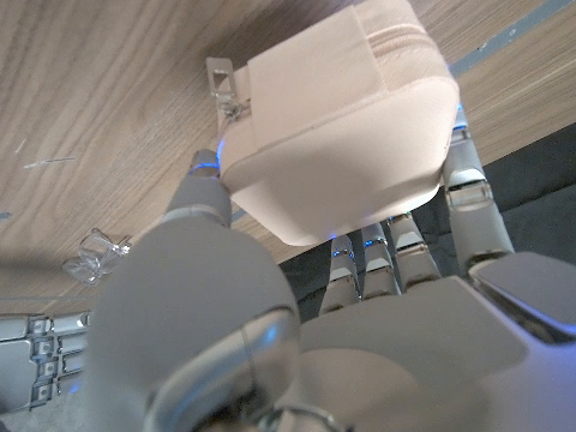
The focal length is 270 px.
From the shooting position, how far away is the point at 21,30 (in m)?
0.150

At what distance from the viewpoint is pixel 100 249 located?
36.7 centimetres

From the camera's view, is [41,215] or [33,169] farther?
[41,215]

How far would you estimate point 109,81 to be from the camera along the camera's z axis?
0.181 meters

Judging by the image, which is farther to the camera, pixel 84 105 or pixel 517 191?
pixel 517 191

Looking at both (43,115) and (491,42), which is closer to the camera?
(43,115)

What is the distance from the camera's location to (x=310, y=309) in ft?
2.183

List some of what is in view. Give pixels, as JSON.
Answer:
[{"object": "pale jewelry box", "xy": [331, 126]}]

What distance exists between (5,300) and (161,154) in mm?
421

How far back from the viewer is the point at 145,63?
176 millimetres

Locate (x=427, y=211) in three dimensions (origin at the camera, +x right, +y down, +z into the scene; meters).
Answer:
(0.290, -0.007, 0.533)

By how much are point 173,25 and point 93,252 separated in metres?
0.318

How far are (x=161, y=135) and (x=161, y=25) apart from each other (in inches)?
3.29

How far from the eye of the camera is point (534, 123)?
1.130 ft

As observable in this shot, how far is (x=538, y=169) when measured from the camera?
0.448m

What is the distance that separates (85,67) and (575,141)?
2.169ft

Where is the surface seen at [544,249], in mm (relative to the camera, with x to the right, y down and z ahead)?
(447, 53, 433)

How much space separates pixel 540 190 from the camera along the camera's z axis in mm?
444
